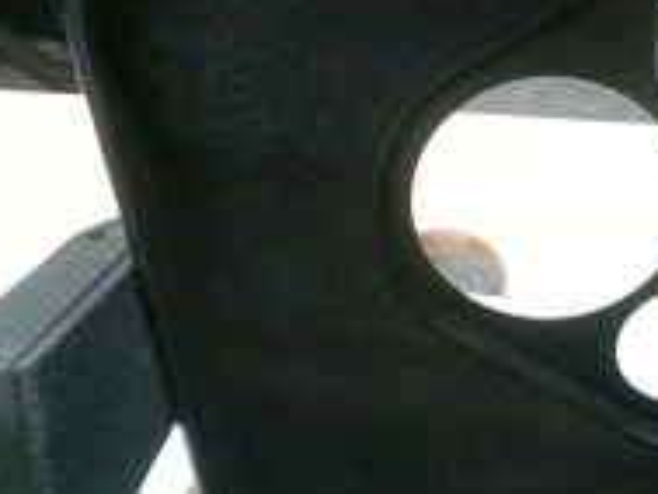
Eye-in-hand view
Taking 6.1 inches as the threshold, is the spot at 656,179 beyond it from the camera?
yes

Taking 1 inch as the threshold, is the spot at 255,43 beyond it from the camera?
yes

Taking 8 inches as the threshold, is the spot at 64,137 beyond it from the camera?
yes

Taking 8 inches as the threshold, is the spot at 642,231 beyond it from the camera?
yes

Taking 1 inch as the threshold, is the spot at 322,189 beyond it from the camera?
yes

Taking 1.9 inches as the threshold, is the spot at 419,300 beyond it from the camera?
yes

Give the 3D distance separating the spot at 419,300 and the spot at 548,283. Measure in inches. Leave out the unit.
7.4

